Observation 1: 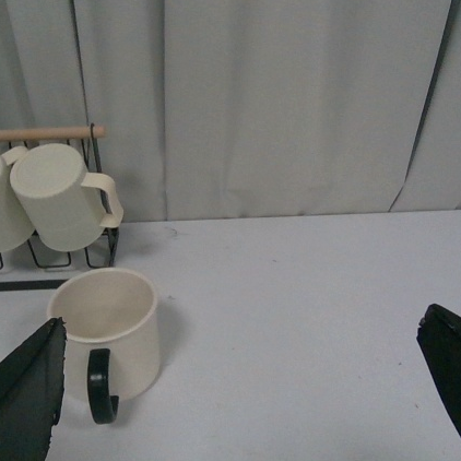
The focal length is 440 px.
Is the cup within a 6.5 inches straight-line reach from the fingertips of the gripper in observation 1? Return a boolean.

False

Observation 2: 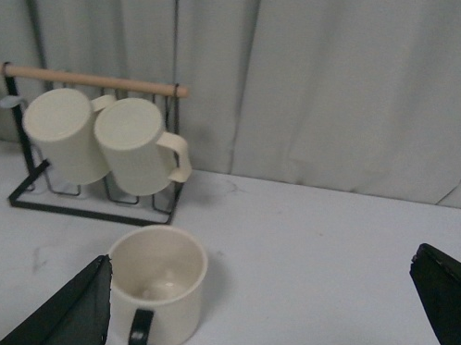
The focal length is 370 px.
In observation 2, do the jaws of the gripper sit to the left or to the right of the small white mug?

Right

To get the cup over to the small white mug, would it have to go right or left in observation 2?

Left

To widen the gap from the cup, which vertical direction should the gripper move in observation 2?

Up

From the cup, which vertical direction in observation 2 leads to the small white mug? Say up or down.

Up

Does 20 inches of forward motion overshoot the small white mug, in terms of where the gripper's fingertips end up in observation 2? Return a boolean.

True

